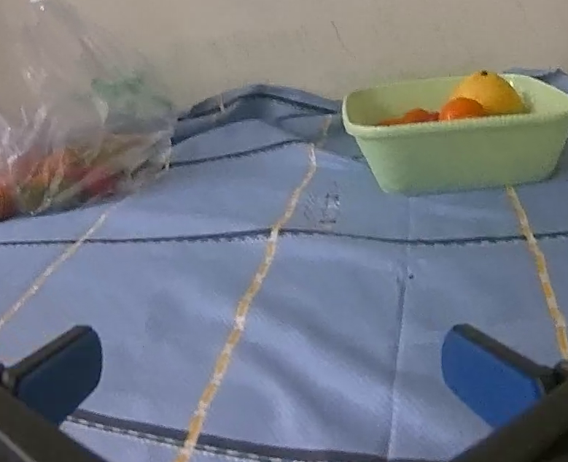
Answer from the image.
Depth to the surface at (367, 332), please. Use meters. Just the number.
0.248
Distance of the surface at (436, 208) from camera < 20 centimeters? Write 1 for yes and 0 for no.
0
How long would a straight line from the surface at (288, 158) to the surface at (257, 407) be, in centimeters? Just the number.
28.4
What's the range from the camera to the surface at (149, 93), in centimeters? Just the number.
51.4
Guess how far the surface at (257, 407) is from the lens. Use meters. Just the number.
0.218
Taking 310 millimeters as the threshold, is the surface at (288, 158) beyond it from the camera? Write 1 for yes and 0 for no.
1
